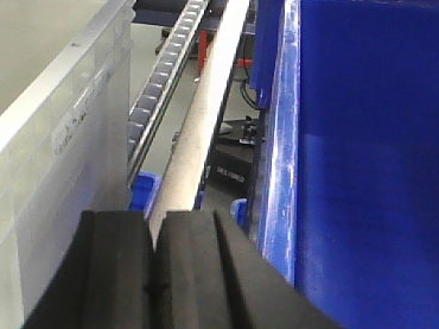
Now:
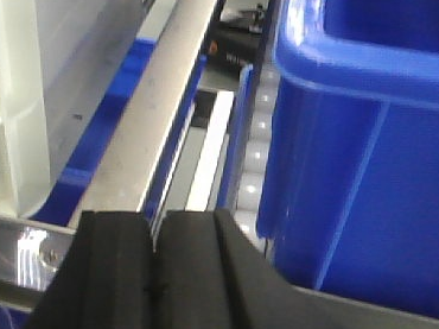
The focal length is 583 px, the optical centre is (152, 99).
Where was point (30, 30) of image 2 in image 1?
[14, 291]
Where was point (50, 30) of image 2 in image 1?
[35, 270]
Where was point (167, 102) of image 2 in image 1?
hidden
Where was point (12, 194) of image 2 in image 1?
out of view
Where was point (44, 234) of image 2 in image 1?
out of view
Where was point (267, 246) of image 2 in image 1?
out of view
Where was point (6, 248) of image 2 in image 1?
out of view
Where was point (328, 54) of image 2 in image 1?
out of view
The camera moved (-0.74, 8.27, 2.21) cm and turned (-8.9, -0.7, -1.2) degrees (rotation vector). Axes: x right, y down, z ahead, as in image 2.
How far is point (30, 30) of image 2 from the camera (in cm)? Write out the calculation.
Same point in image 1: (14, 291)
Lens distortion: small
Without the rotation = (14, 291) rotated by (8.9, 0.7, 1.2) degrees = (24, 192)
Parallax in y = 192 − 30 = 162 px
Pixels from centre = 192 − 99 = 93 px
Depth = (focal length × move down − pixels from centre × move ahead) / parallax = (583 × 8.27 − 93 × 2.21) / 162 = (4821.41 − 205.53) / 162 = 4615.88 / 162 = 28.5 cm
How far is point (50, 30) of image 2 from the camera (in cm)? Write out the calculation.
Same point in image 1: (35, 270)
Lens distortion: small
Without the rotation = (35, 270) rotated by (8.9, 0.7, 1.2) degrees = (44, 173)
Parallax in y = 173 − 30 = 143 px
Pixels from centre = 173 − 99 = 74 px
Depth = (focal length × move down − pixels from centre × move ahead) / parallax = (583 × 8.27 − 74 × 2.21) / 143 = (4821.41 − 163.54) / 143 = 4657.87 / 143 = 32.6 cm
